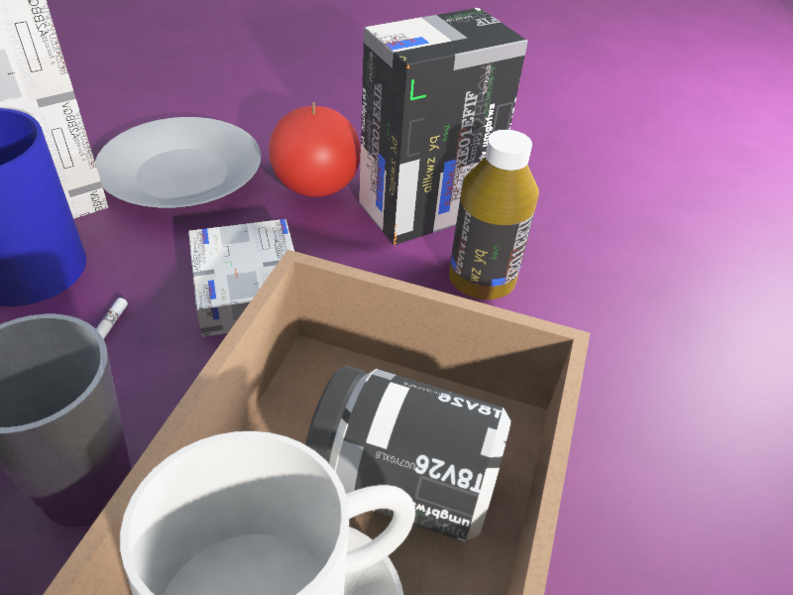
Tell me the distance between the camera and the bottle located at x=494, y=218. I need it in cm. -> roughly 47 centimetres
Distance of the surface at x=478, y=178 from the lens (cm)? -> roughly 47 centimetres
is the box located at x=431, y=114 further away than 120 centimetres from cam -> no
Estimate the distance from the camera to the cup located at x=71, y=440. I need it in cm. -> roughly 32 centimetres
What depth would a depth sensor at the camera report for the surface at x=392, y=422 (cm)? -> roughly 35 centimetres
